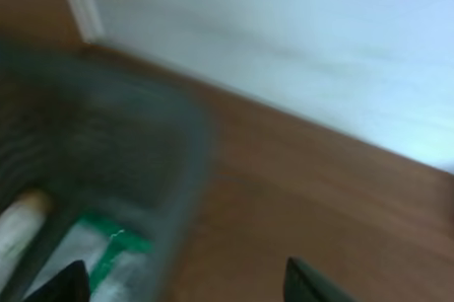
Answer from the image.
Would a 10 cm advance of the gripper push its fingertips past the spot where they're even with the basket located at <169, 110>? no
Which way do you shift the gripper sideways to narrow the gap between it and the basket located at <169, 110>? left
